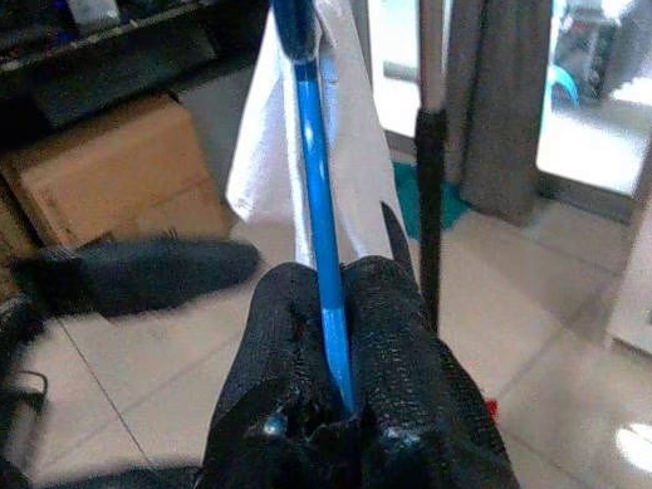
the point at <427, 366> range from camera ... 6.6 centimeters
deeper object, the point at <635, 301> vs the point at <401, 230> ... the point at <635, 301>
the point at <630, 58> depth estimate ... 112.0 centimeters
direct distance the point at <630, 58>–the point at <635, 454> ... 81.2 centimeters
camera-to-point at <534, 24> distance ... 105.0 centimeters
the point at <635, 454> camera range ... 89.9 centimeters
the point at <534, 24>–the point at <401, 230> distance ... 108.7 centimeters
the point at <451, 356> depth ... 7.2 centimeters
